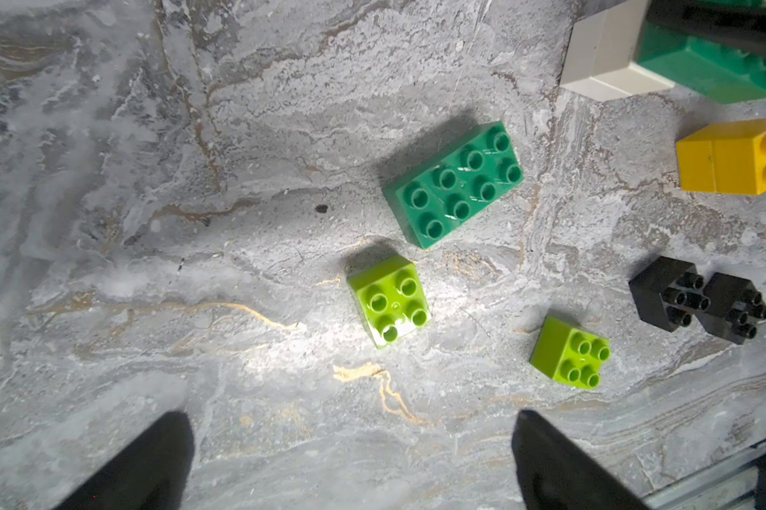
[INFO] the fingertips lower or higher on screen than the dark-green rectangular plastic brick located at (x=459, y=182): lower
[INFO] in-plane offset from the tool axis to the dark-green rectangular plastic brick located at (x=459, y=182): right: 49mm and up: 37mm
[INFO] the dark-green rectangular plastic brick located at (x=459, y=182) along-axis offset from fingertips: 94mm
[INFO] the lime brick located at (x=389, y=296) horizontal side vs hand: right
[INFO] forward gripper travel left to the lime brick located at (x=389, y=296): 72mm
